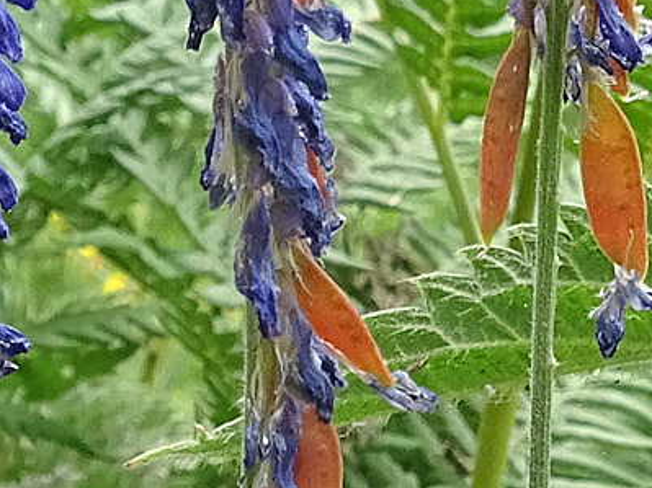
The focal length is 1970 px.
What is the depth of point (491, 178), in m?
0.223
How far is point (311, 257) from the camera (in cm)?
19.5
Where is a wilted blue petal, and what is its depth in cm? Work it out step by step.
Location: (259, 270)
Edges: (254, 206), (267, 337)
Size in the image = √((267 − 254)² + (337 − 206)²) = 132 px
Physical size ≈ 1.2 cm
Distance from the camera = focal length × physical size ÷ size in the image = 1970 × 1.2 ÷ 132 = 17.9 cm
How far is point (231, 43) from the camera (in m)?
0.190
